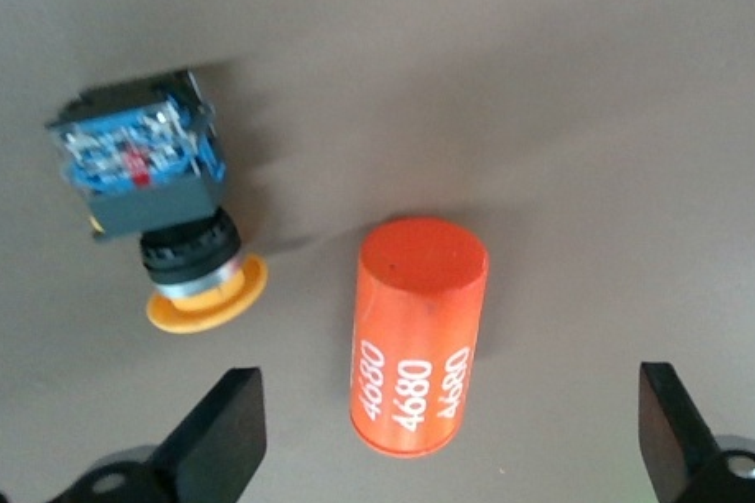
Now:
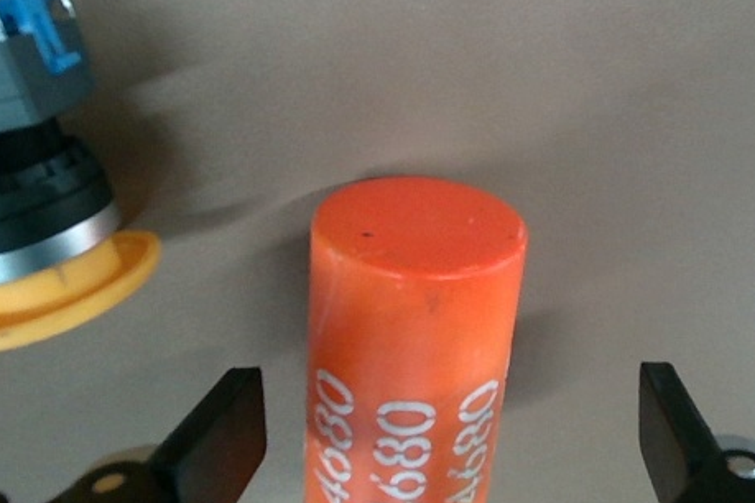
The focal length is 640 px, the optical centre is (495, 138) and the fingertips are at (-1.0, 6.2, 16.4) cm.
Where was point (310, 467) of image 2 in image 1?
[355, 394]
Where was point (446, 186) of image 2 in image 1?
[440, 228]
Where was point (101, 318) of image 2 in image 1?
[242, 313]
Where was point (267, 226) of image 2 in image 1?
[328, 247]
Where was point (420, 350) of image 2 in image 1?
[422, 334]
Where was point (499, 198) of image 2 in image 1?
[475, 235]
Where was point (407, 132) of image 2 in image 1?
[417, 191]
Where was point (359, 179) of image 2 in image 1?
[389, 219]
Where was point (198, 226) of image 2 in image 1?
[288, 247]
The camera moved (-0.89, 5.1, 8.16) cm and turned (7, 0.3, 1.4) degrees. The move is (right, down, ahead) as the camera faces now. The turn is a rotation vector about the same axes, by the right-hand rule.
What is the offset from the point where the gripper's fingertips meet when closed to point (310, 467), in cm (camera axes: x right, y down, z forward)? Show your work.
In image 1: (355, 394)
Lens distortion: small
With the camera's turn undone = (355, 394) rotated by (-7, -0.3, -1.4) degrees = (351, 494)
Shift in x = 351 − 310 = 41 px
Pixels from centre = 351 − 495 = -144 px
Depth = (focal length × move right − pixels from centre × move ahead) ÷ shift = (640 × (-0.89) − (-144) × 8.16) ÷ 41 = (-569.6 − (-1175.04)) ÷ 41 = 605.44 ÷ 41 = 14.8 cm
Right of the camera ≈ -4.4 cm
Down from the camera ≈ 7.7 cm
Offset = (right, down, depth) − fingertips = (-4.4, 7.7, 14.8) − (-1.0, 6.2, 16.4) = (-3.4, 1.5, -1.6) cm
Is that point where the fingertips would close? maybe
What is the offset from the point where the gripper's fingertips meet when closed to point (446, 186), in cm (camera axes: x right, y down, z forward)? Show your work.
In image 1: (440, 228)
Lens distortion: small
With the camera's turn undone = (440, 228) rotated by (-7, -0.3, -1.4) degrees = (438, 311)
Shift in y = 311 − 186 = 125 px
Pixels from centre = 311 − 138 = 173 px
Depth = (focal length × move down − pixels from centre × move ahead) ÷ shift = (640 × 5.1 − 173 × 8.16) ÷ 125 = (3264 − 1411.68) ÷ 125 = 1852.32 ÷ 125 = 14.8 cm
Right of the camera = (x − centre x) × depth ÷ focal length = (446 − 495) × 14.8 ÷ 640 = -1.1 cm
Down from the camera = (y − centre y) × depth ÷ focal length = (186 − 138) × 14.8 ÷ 640 = 1.1 cm
Offset = (right, down, depth) − fingertips = (-1.1, 1.1, 14.8) − (-1.0, 6.2, 16.4) = (-0.1, -5.1, -1.6) cm
Is that point where the fingertips would close? no
